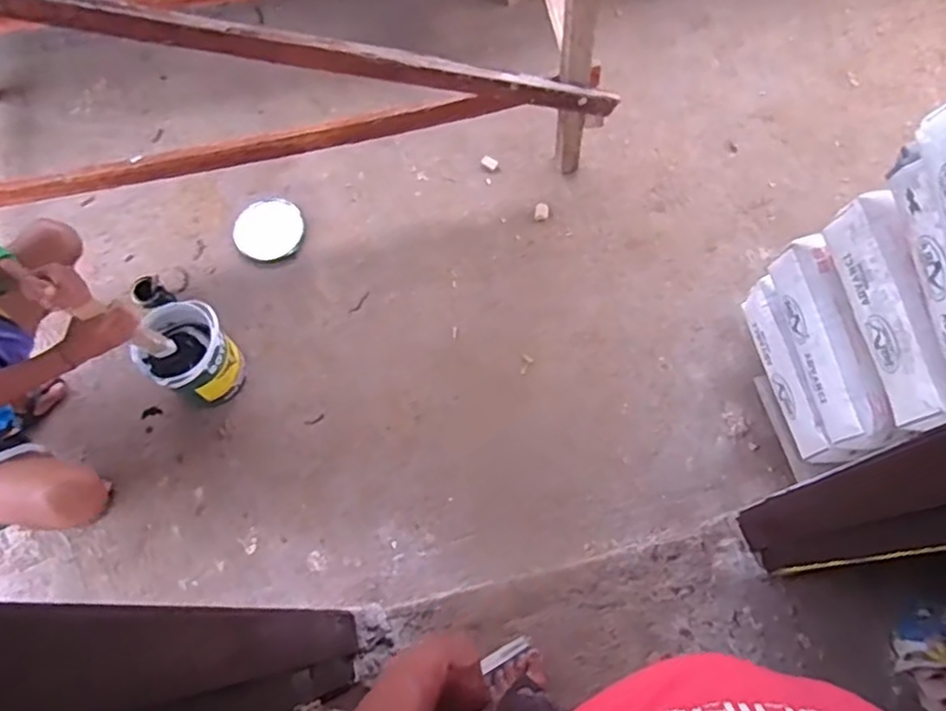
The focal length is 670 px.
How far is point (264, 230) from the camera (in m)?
1.735
